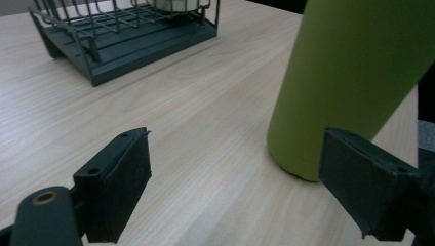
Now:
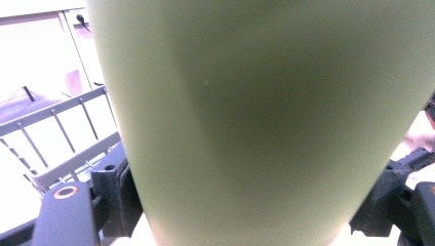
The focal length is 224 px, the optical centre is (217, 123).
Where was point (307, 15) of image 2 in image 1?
out of view
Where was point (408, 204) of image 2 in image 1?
on the gripper
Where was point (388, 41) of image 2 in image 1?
out of view
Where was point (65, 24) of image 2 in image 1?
out of view
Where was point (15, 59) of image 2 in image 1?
out of view
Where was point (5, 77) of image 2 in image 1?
out of view
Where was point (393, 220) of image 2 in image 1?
on the gripper
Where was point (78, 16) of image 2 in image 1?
out of view
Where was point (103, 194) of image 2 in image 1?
on the gripper
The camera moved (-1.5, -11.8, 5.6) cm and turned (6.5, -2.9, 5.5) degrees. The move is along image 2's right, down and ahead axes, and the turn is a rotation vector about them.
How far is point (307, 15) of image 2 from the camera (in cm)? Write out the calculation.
In image 1: out of view, so can't triangulate
Depth: about 3.4 cm
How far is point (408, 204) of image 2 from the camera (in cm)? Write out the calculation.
In image 1: it moves with the camera, so can't triangulate
Depth: about 6.5 cm
